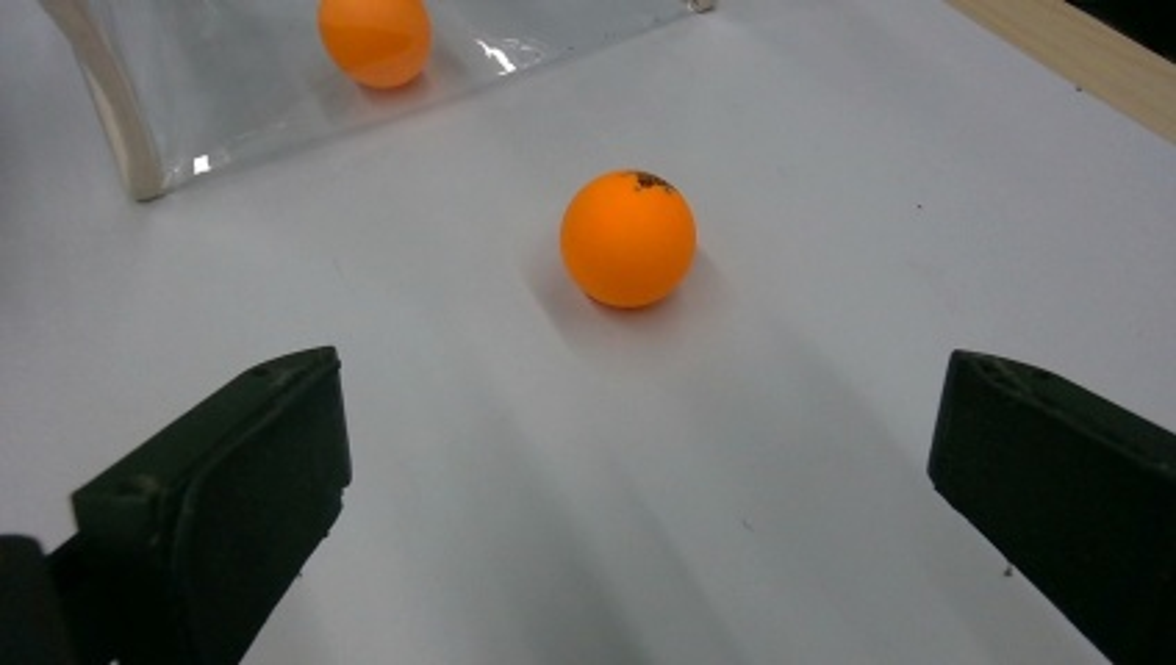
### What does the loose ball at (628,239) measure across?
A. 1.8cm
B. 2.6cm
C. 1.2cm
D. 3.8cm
D.

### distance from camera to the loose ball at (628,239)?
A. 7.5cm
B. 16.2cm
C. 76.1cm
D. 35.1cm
B.

